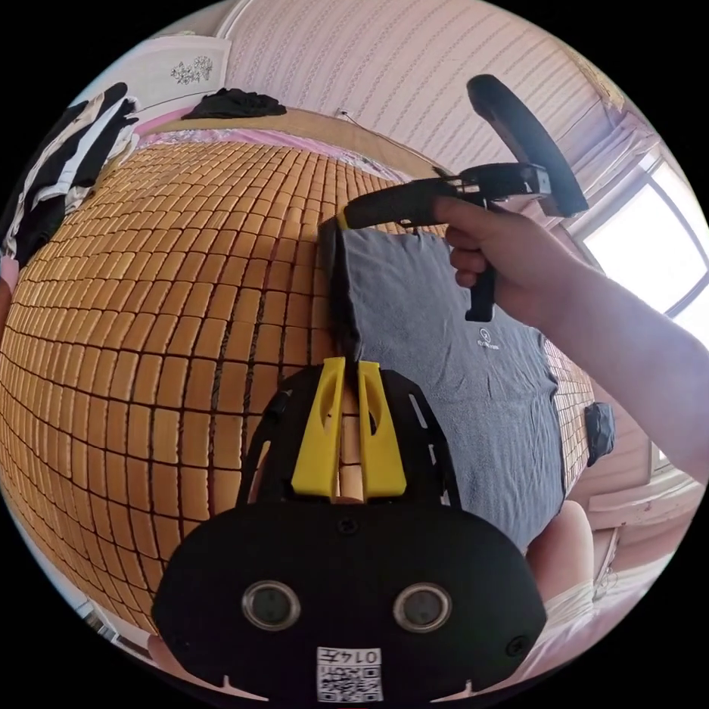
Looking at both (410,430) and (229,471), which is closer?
(410,430)

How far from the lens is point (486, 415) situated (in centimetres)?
24.5

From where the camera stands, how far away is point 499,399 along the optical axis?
0.271 metres

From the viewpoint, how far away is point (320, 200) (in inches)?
11.69

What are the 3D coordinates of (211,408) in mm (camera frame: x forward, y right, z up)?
(135, -107, -40)

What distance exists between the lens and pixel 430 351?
249 millimetres

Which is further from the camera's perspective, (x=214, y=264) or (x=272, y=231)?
(x=272, y=231)

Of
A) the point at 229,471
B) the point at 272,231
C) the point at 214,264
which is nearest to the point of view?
the point at 229,471

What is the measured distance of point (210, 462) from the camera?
0.395ft

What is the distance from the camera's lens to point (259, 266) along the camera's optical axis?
0.203 metres

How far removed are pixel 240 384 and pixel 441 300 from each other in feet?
0.958

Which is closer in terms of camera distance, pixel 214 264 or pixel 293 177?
pixel 214 264

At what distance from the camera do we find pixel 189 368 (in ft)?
0.455

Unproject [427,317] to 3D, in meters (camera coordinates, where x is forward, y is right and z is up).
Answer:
(0.274, 0.098, 0.050)

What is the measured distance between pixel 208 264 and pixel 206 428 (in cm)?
16.3

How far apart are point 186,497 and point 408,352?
0.247 meters

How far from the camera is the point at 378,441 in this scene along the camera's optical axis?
74 mm

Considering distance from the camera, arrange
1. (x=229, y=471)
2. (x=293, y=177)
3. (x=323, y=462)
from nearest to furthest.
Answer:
(x=323, y=462), (x=229, y=471), (x=293, y=177)

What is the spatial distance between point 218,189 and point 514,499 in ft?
2.078

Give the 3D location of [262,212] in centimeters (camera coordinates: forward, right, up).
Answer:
(23.6, -12.4, 19.2)

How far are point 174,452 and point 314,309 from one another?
176 mm

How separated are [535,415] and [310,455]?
43.1cm

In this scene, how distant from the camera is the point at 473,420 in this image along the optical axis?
0.231m
